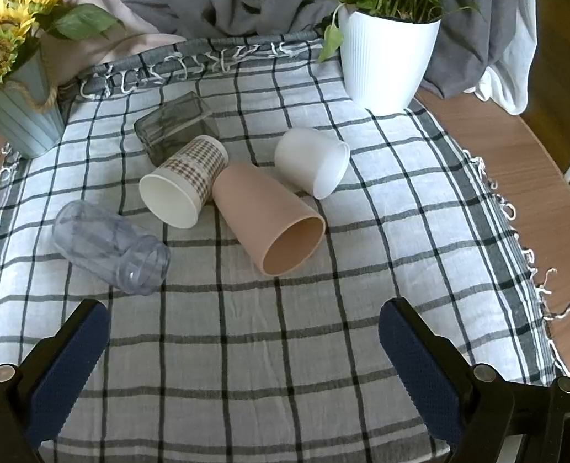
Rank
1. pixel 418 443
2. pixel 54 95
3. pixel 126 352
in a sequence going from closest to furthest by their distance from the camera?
pixel 418 443
pixel 126 352
pixel 54 95

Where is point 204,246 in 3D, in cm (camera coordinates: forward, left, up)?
(35.6, 8.5, -1.6)

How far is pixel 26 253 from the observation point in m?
0.34

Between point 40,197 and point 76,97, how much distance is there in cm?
22.0

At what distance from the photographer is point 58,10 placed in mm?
343

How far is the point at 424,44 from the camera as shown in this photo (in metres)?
0.36

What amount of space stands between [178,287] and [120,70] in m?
0.41

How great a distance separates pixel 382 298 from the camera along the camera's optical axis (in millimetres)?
322

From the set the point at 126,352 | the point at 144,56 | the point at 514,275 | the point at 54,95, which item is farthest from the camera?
the point at 144,56

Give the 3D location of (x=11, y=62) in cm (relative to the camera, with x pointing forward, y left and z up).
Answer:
(25.8, 30.9, 19.0)

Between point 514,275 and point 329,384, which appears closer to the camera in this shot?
point 329,384

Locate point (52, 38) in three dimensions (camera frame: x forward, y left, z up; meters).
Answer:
(0.386, 0.368, 0.309)

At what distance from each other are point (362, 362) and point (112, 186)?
1.192 feet

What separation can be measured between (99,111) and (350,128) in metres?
0.41

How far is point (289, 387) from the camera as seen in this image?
28.0 cm

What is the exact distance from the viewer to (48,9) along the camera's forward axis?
0.30 metres

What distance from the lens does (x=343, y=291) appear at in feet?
1.08

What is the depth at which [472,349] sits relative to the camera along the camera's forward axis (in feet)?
0.95

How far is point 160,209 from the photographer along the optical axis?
354 mm

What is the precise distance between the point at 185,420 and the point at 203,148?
0.28 metres

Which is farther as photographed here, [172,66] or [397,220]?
[172,66]

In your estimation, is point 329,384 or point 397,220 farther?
point 397,220

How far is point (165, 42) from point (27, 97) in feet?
0.88
